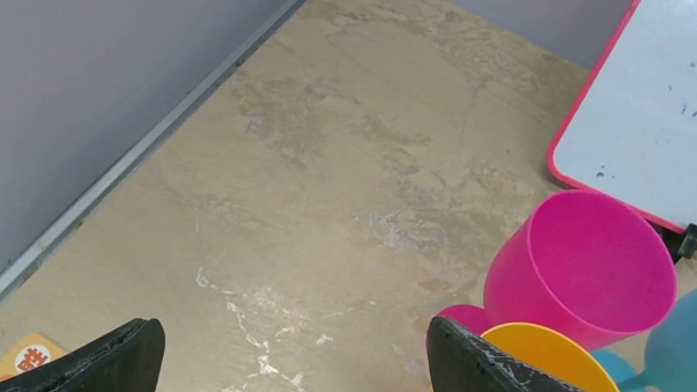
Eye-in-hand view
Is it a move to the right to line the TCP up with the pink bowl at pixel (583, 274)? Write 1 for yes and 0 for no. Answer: 1
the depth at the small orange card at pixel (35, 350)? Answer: roughly 34.3 centimeters
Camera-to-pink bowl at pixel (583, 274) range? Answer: roughly 31.0 centimeters
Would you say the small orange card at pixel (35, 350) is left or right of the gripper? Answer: left
